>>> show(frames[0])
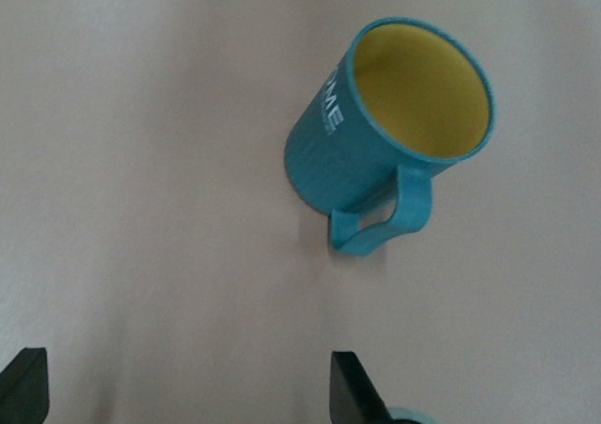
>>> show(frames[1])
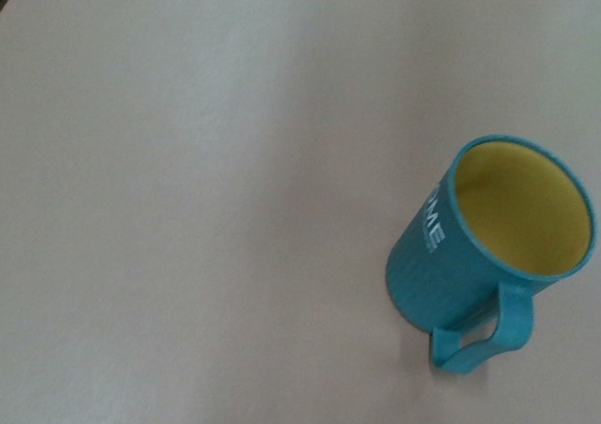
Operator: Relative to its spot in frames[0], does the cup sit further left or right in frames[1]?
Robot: right
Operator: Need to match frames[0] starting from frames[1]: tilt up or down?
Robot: down
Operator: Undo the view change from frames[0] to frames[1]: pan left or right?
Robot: right
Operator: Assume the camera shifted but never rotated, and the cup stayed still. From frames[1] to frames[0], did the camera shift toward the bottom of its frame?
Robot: yes
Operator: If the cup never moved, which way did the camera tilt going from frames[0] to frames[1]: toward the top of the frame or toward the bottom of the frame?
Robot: toward the top of the frame
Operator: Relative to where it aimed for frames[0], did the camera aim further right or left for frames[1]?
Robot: left
